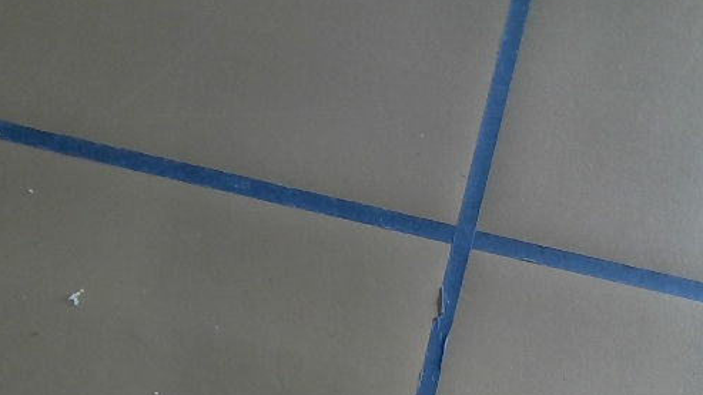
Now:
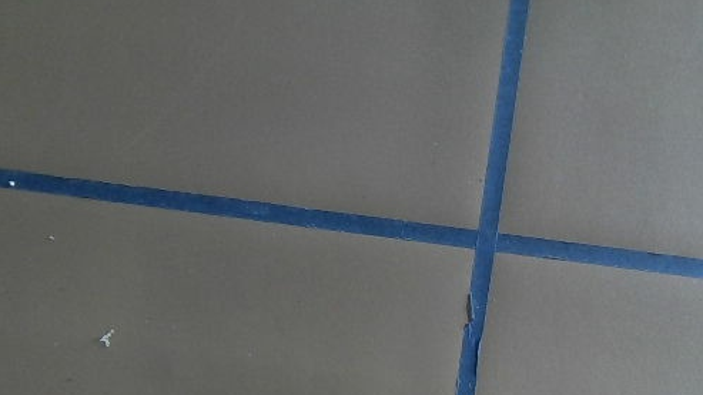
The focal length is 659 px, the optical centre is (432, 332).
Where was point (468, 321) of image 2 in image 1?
[437, 315]
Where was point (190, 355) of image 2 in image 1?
[157, 322]
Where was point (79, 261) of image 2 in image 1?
[56, 217]
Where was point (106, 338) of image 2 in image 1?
[75, 297]
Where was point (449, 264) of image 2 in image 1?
[424, 256]
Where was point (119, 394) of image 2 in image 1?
[83, 353]
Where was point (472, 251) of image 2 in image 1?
[448, 246]
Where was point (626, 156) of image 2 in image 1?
[611, 166]
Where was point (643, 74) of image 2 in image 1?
[636, 87]
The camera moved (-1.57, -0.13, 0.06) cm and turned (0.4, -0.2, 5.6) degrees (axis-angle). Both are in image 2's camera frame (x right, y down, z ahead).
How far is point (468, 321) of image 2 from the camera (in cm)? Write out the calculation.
Same point in image 1: (437, 315)
Lens distortion: small
Corrected for the turn = (437, 315) rotated by (-0.4, 0.2, -5.6) degrees = (438, 319)
Parallax in x = 438 - 468 = -30 px
Pixels from centre = 438 - 432 = 6 px
Depth = (focal length × move right - pixels from centre × move ahead) / parallax = (659 × (-1.57) - 6 × 0.06) / (-30) = (-1034.63 - 0.36) / (-30) = -1034.99 / (-30) = 34.5 cm
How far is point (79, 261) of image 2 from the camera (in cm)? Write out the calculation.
Same point in image 1: (56, 217)
Lens distortion: small
Corrected for the turn = (56, 217) rotated by (-0.4, 0.2, -5.6) degrees = (50, 259)
Parallax in x = 50 - 79 = -29 px
Pixels from centre = 50 - 432 = -382 px
Depth = (focal length × move right - pixels from centre × move ahead) / parallax = (659 × (-1.57) - (-382) × 0.06) / (-29) = (-1034.63 - (-22.92)) / (-29) = -1011.71 / (-29) = 34.9 cm
